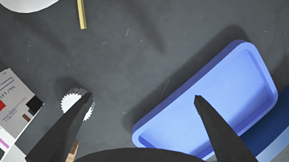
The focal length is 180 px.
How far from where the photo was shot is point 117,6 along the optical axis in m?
0.175

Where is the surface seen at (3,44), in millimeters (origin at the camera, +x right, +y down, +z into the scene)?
(-196, -49, 185)

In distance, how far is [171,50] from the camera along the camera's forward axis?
19.6 centimetres

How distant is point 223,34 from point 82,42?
0.541ft

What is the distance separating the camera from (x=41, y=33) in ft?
0.600

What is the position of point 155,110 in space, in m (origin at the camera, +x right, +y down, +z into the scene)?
(0.013, 0.038, 0.220)

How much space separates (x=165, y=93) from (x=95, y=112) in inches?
3.78

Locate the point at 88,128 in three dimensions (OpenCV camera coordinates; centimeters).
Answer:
(-8.0, 6.9, 23.9)

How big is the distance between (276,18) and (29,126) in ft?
1.327

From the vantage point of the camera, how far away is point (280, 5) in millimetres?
170

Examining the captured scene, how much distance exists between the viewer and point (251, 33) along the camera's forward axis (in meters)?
0.187

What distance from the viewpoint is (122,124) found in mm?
236

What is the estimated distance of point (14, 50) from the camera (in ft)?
0.621

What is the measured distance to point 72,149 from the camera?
0.232 metres

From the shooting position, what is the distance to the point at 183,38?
0.624ft

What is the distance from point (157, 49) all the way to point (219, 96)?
106 mm
